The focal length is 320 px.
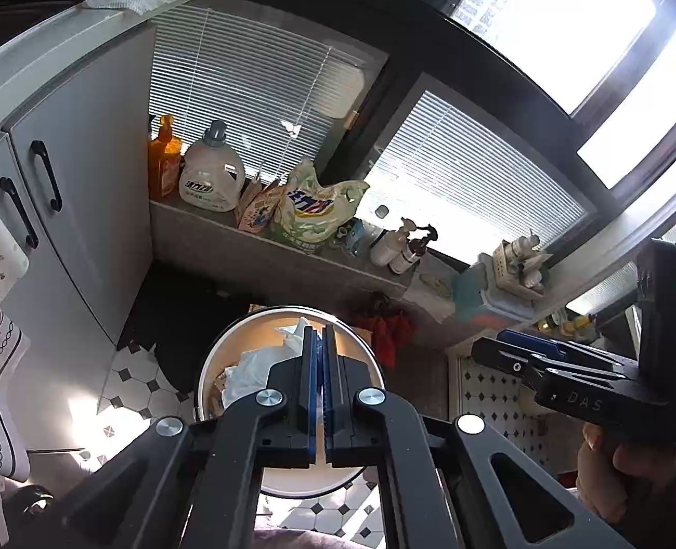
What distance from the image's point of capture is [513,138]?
2.114 feet

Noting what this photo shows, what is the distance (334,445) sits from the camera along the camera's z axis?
0.069m

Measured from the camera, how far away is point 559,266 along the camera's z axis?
0.934 metres

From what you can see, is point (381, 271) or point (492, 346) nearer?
point (492, 346)

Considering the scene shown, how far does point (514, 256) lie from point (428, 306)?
330 mm

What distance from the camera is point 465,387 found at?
1.315 metres

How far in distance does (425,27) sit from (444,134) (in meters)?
0.267

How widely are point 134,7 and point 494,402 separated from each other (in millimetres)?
1817

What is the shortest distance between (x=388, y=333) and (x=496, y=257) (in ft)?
1.434

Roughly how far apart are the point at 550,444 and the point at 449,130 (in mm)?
1896

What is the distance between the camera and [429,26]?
452mm

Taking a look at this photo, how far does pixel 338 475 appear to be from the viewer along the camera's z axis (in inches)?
13.57

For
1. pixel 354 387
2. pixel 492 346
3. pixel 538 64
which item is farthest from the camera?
pixel 538 64

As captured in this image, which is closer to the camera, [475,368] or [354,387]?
[354,387]

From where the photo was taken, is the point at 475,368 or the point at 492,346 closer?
the point at 492,346

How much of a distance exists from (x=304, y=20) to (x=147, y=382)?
105.7 cm

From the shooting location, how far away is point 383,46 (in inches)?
19.75

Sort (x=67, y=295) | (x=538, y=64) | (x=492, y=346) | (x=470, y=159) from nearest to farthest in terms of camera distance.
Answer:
(x=492, y=346) < (x=67, y=295) < (x=538, y=64) < (x=470, y=159)

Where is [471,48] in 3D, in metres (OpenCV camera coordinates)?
(0.274, -0.435, 0.472)

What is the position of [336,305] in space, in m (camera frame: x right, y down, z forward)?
(-0.006, 0.109, 1.108)

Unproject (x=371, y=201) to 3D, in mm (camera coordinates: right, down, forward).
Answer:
(90, -193, 833)

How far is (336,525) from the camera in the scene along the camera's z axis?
84.3 cm

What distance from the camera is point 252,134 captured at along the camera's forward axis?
708mm
